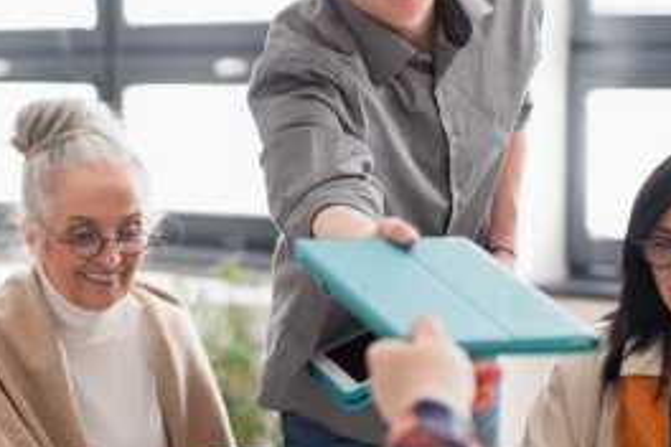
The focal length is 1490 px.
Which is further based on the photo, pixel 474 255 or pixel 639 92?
pixel 639 92

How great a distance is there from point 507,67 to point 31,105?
741mm

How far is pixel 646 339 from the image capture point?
7.57 feet

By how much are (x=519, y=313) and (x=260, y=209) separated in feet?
12.3

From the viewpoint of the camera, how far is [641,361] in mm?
2285

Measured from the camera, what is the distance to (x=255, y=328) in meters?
4.40

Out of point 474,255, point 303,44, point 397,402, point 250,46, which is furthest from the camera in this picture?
point 250,46

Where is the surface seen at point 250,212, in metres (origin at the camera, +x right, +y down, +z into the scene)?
(-0.28, -0.04, 4.95)

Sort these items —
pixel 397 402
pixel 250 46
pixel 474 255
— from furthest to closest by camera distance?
pixel 250 46 → pixel 474 255 → pixel 397 402

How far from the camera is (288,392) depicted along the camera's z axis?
7.24 ft

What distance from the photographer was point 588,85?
4.00 metres

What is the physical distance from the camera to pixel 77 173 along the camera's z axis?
225 cm

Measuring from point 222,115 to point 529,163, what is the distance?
4.70ft

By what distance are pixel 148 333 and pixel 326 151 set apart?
0.52 metres

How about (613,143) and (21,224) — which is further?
(613,143)

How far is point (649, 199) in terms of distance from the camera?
89.9 inches

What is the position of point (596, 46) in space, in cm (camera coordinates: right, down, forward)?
(69, -47, 399)

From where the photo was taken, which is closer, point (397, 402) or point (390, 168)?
point (397, 402)

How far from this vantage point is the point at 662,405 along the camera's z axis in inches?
88.7

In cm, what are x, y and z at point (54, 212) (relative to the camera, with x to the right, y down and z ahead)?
(-42, -2, 225)

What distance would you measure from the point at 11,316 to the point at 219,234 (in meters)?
2.83

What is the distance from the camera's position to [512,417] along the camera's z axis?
369cm

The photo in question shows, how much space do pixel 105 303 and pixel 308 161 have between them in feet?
1.50
